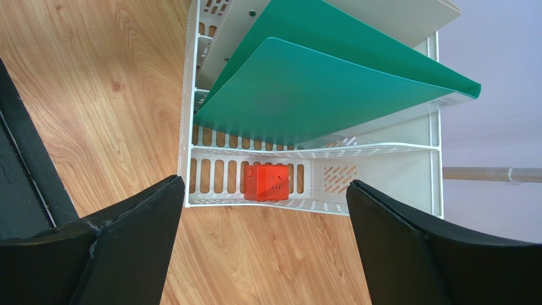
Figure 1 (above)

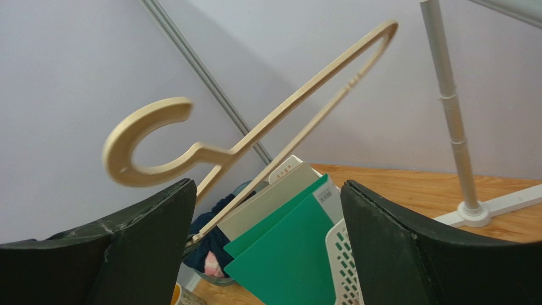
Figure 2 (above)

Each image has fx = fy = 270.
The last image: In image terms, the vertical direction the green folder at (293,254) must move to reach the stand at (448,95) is up.
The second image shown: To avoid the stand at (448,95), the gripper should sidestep left.
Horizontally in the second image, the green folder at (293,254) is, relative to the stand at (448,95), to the left.
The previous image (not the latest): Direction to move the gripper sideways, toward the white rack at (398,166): right.
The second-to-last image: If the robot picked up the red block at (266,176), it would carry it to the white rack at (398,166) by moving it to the right in the frame.
